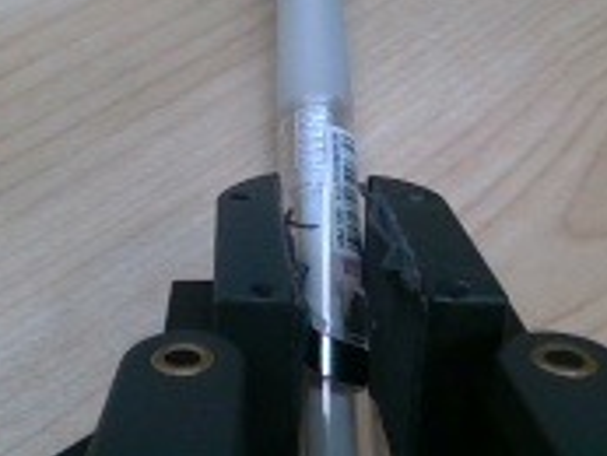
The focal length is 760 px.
(1) Estimate the camera's range to the point at (584, 296). Report lengths in millimeters. No need to be exact. Answer in a sentence.
Solution: Measured from the camera, the point at (584, 296) is 120mm away.
(2) What's the z-distance of the point at (261, 1) from the camera in millimeters? No need to be exact. Answer in a sentence.
Solution: The point at (261, 1) sits 135mm from the camera.
(3) I'm trying to tell which is farther from the camera, the point at (545, 384) or the point at (556, 250). Answer in a sentence.
Solution: Between the point at (545, 384) and the point at (556, 250), the object deeper in the scene is the point at (556, 250).
(4) How much distance separates the camera from the point at (570, 289) in millimeters? No need to be exact. Answer in a sentence.
Solution: Seen from the camera, the point at (570, 289) lies at a depth of 120mm.
(5) 48mm: is the point at (605, 334) farther than that from the camera?
Solution: yes
(6) Distance from camera to the point at (19, 29): does it exceed 300mm?
Solution: no
